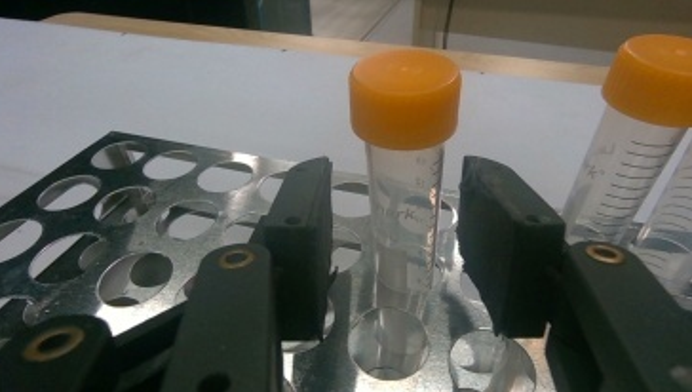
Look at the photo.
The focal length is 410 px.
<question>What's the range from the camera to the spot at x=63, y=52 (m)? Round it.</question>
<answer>Somewhere near 0.44 meters.</answer>
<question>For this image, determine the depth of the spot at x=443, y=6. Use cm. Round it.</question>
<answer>Depth: 143 centimeters.</answer>
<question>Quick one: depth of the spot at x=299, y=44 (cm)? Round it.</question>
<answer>Depth: 50 centimeters.</answer>
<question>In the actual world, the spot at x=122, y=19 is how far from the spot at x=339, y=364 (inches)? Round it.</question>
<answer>The distance is about 25 inches.</answer>
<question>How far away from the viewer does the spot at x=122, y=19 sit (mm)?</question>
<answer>The spot at x=122, y=19 sits about 586 millimeters away.</answer>
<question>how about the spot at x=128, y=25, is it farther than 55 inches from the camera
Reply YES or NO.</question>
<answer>NO</answer>
